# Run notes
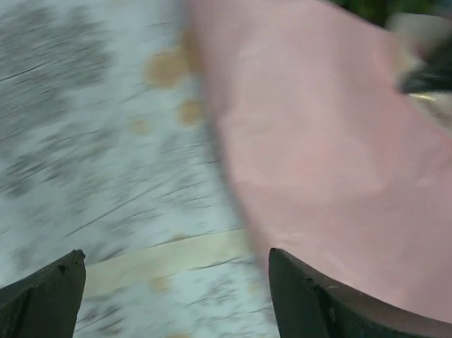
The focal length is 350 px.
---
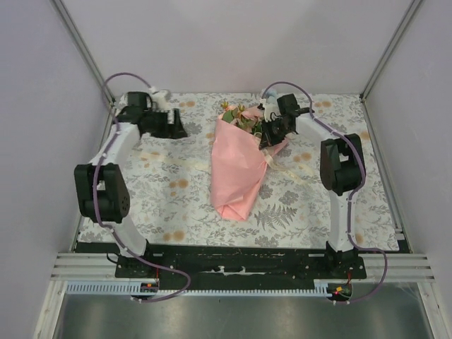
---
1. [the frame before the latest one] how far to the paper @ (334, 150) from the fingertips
223mm.
